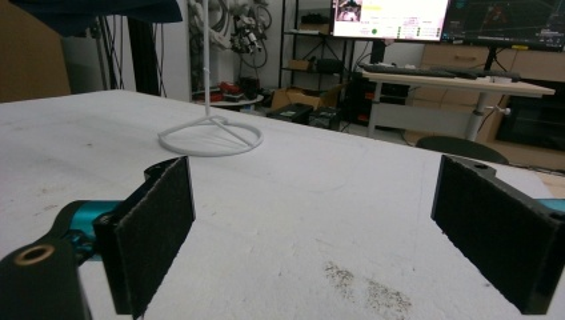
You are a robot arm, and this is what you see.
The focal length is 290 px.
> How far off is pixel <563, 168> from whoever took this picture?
202.1cm
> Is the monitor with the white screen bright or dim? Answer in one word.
Bright
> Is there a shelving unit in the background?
Yes, there is.
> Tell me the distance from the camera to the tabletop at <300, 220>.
22.9cm
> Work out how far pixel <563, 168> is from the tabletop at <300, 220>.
265.3cm
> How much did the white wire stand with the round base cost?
The photo can't tell me that.
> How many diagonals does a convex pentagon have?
A convex pentagon has five diagonals.
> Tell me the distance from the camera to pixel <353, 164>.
33.9cm
